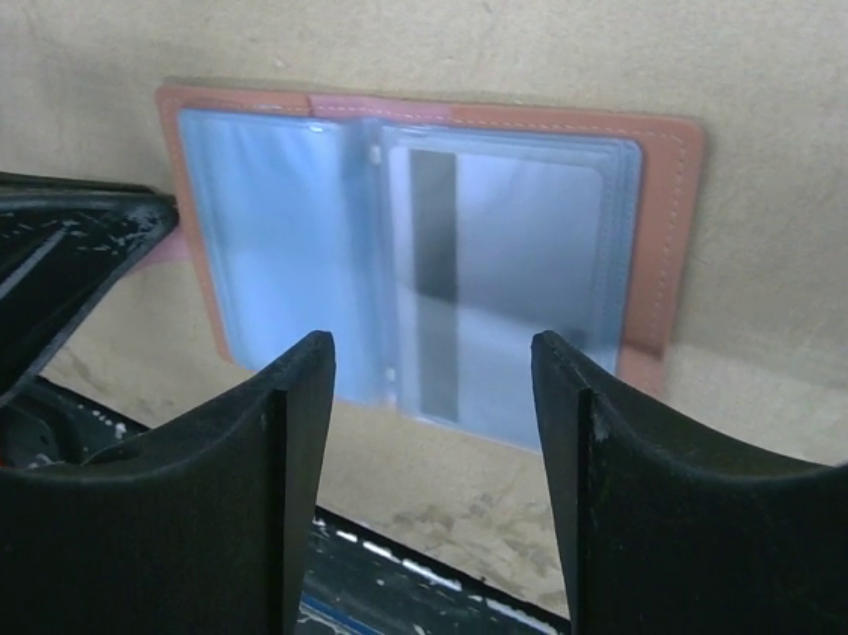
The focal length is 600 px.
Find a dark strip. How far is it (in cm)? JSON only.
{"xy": [432, 168], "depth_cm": 15.5}
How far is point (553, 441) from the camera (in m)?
0.12
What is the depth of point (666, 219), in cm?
14.1
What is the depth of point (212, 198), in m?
0.19
